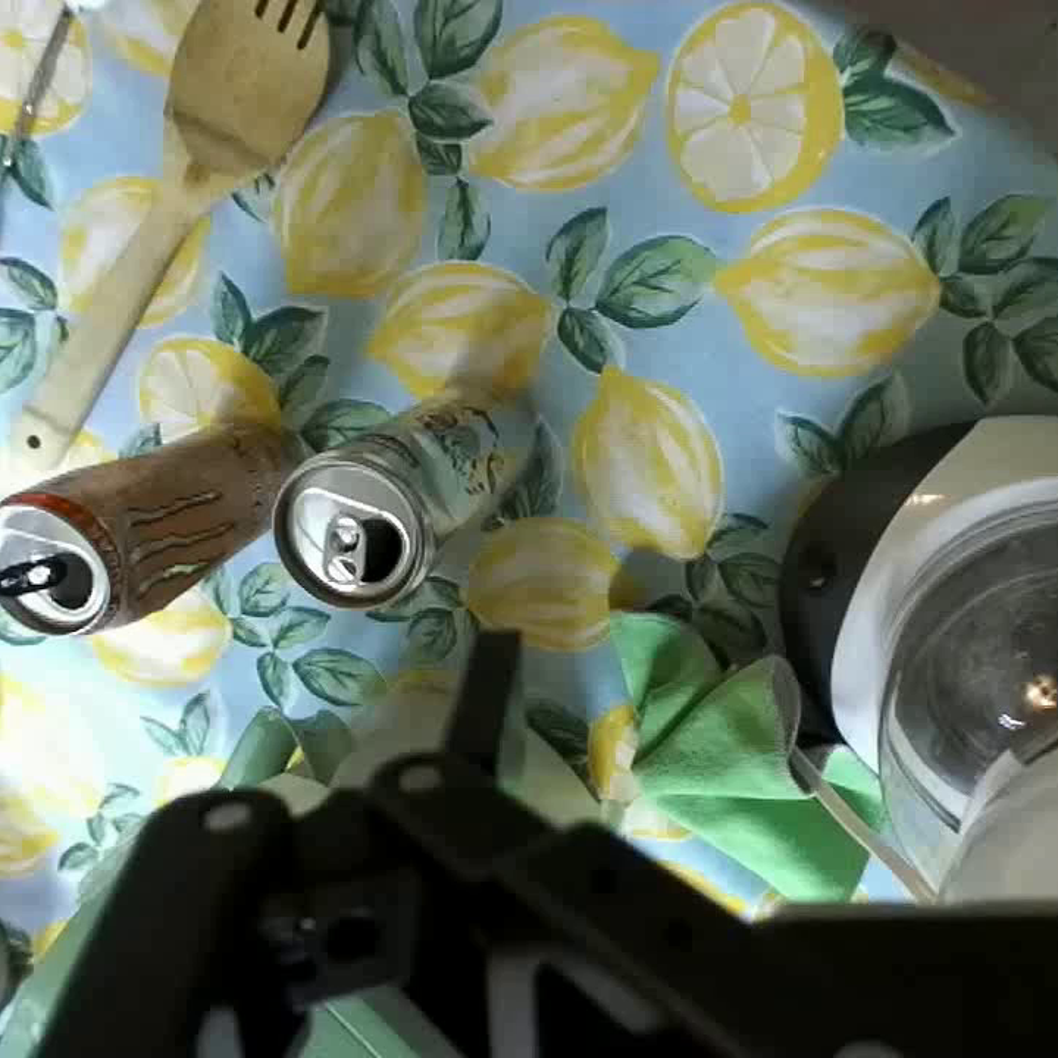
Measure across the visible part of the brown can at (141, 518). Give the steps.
True size ≈ 6.0 cm
Edges: (121, 457), (170, 602)
Size in the image = √((170 - 121)² + (602 - 457)²) = 153 px
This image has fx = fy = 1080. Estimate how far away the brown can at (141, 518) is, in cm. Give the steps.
Distance = focal length × true size / size in the image = 1080 × 6.0 / 153 = 42.4 cm
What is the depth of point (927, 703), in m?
0.444
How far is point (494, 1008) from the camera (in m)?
0.098
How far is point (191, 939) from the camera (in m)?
0.090
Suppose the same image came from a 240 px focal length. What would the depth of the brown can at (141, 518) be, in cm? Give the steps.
Distance = focal length × true size / size in the image = 240 × 6.0 / 153 = 9.4 cm
